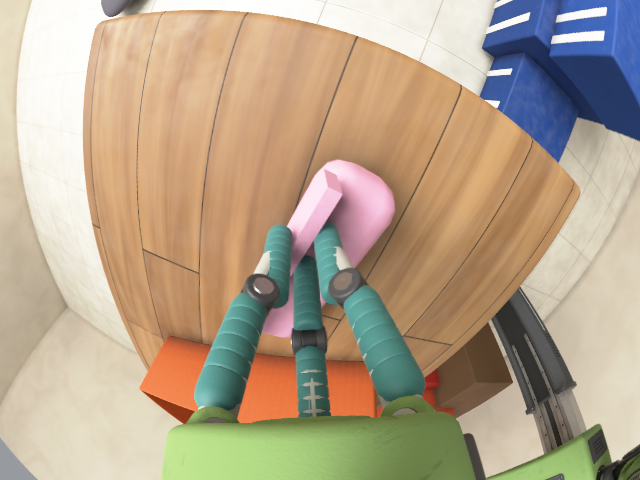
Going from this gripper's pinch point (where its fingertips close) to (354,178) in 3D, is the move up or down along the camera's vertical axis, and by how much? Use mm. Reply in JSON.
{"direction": "up", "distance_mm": 45}

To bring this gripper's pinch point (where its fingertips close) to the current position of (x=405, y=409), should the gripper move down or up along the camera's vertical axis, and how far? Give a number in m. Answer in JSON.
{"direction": "down", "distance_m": 0.030}

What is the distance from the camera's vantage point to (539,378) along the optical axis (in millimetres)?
416

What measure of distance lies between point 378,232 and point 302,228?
0.060 metres

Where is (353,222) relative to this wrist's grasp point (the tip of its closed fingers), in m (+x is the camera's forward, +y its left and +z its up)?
(0.021, -0.029, 0.019)

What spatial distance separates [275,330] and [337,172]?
15.2cm

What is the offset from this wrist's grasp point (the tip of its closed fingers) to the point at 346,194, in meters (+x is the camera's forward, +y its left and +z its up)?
(0.012, -0.024, 0.035)

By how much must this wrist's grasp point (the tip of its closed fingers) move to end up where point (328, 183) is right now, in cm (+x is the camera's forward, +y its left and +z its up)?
(-1.7, -1.2, 3.5)

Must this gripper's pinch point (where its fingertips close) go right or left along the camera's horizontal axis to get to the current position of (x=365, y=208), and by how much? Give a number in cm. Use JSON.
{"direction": "right", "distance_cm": 3.6}

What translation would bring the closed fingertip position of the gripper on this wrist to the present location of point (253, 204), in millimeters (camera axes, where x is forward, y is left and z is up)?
(86, 52, 41)

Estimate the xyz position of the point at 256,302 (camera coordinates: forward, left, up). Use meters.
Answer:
(0.081, 0.022, -0.022)

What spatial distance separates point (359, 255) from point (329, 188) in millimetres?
73

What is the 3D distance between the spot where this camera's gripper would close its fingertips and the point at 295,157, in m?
0.097

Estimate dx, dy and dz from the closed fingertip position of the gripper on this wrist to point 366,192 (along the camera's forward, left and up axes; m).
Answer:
(0.015, -0.036, 0.037)

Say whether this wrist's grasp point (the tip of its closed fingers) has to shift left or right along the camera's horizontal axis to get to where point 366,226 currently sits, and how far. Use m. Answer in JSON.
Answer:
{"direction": "right", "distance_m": 0.038}

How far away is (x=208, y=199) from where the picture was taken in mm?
217

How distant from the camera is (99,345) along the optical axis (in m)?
2.112

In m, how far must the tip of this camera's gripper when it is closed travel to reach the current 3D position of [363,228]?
0.046

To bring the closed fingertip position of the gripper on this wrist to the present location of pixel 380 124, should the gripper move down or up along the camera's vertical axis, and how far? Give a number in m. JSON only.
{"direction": "up", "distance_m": 0.097}

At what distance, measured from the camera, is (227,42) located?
0.141m
